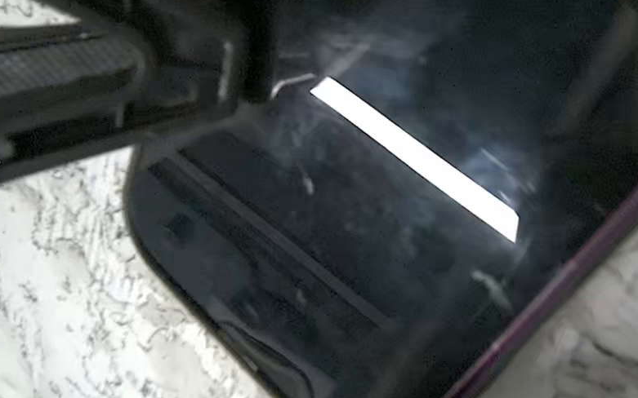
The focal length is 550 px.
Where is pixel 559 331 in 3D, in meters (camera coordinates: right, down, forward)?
(0.038, 0.020, 0.083)

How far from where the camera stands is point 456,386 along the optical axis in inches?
3.82

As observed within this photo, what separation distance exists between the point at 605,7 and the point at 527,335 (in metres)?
0.049

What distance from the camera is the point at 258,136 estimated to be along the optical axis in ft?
0.352

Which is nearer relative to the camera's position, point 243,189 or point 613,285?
point 613,285

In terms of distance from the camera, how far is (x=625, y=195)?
7.0cm

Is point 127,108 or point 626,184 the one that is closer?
point 626,184

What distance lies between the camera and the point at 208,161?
11.8cm

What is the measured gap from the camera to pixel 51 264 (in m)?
0.180

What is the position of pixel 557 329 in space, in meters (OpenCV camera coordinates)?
(0.038, 0.019, 0.083)

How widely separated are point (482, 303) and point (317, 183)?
0.036 meters

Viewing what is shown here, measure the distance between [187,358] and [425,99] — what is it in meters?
0.097

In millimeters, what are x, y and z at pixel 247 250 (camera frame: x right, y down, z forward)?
(-14, 10, 119)

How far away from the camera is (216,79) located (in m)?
0.093

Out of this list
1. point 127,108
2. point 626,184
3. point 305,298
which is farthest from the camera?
point 305,298

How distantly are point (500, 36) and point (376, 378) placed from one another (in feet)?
0.215

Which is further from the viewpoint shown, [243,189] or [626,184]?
[243,189]

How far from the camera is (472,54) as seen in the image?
2.99 inches

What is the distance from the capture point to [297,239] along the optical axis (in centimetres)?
10.9

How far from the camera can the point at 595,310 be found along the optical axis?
0.078 meters

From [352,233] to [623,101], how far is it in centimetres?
5.1

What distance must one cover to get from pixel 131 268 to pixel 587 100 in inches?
4.78

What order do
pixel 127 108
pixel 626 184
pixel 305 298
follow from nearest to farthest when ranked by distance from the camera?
pixel 626 184 → pixel 127 108 → pixel 305 298
